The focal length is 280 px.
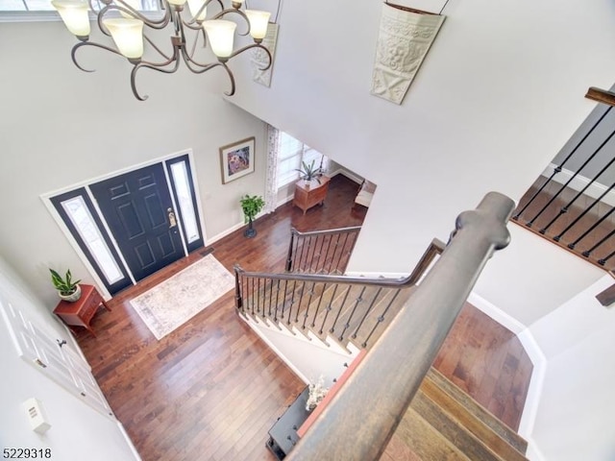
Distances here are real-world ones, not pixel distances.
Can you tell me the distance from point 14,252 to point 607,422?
4.89 metres

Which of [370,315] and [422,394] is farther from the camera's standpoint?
[370,315]

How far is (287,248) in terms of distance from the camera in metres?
5.35

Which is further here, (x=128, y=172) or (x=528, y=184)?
(x=128, y=172)

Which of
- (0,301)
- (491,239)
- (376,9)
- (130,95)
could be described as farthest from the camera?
(130,95)

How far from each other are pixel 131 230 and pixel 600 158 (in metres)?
5.85

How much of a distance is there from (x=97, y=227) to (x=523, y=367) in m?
4.81

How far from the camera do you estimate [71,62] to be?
102 inches

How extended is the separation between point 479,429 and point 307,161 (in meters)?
5.61

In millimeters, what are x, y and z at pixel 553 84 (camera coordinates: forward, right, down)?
(1698, 1486, -887)

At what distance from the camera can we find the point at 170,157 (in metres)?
3.83

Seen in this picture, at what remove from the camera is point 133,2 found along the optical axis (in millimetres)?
2867

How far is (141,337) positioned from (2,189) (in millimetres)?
2259

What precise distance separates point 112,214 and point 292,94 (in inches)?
108

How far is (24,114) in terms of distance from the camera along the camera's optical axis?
2525 millimetres

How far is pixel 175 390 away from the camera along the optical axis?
11.0 ft

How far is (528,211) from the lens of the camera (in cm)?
267

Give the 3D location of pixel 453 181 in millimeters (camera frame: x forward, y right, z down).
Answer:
(2320, 1204, -409)

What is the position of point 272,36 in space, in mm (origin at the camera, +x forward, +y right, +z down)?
(2955, -369, -2049)

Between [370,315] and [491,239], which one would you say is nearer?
[491,239]

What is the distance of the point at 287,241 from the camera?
5488 millimetres

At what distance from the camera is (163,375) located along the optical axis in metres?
3.47

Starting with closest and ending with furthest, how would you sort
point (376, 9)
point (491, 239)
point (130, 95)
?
point (491, 239) → point (376, 9) → point (130, 95)
